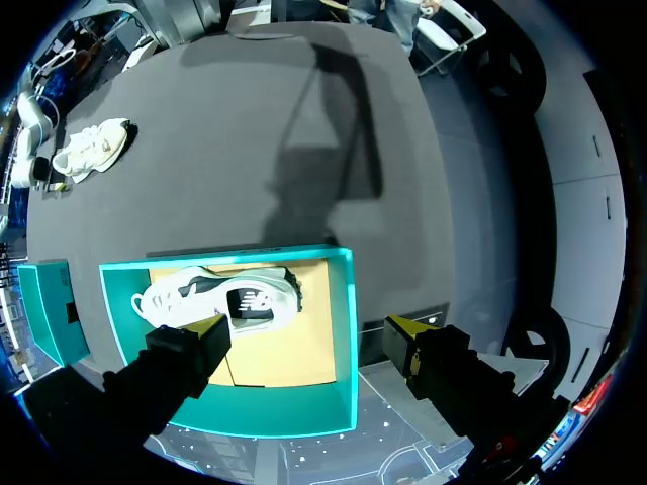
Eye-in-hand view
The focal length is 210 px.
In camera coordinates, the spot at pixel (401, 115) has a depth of 0.386 m.
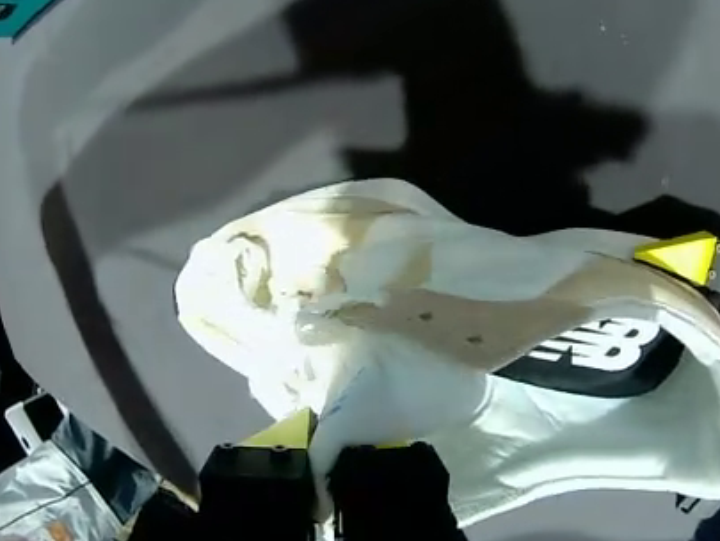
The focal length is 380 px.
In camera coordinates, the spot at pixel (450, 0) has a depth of 0.150 m.
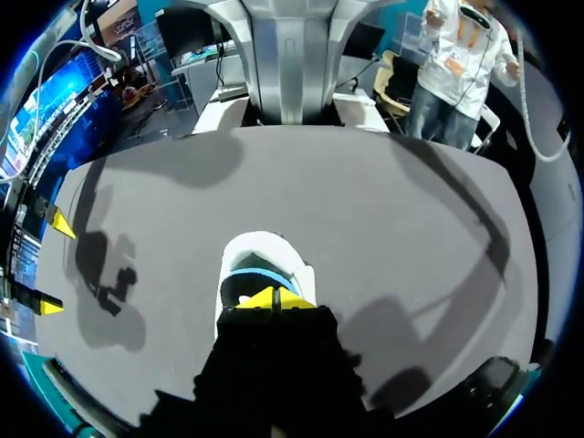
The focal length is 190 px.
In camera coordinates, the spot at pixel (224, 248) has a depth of 0.238 m.
